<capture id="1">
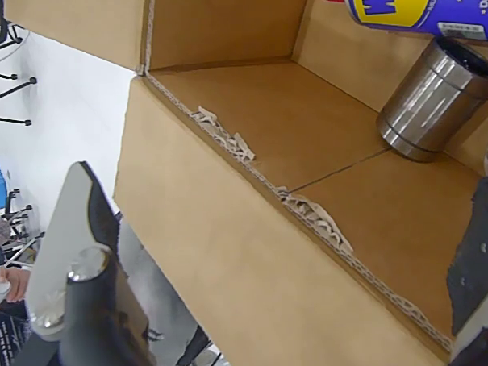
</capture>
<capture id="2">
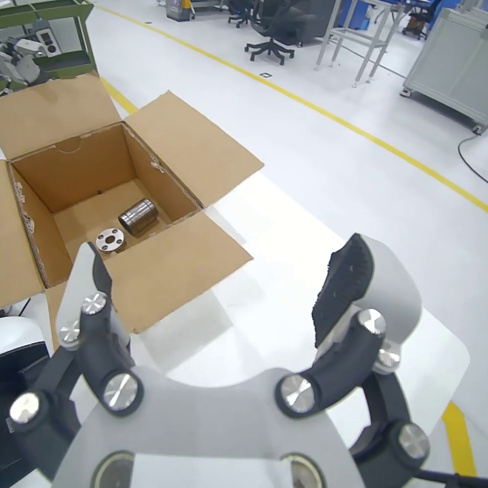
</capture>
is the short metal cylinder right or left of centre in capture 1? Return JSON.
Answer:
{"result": "right"}
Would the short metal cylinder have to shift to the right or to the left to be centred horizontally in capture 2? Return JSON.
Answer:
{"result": "right"}
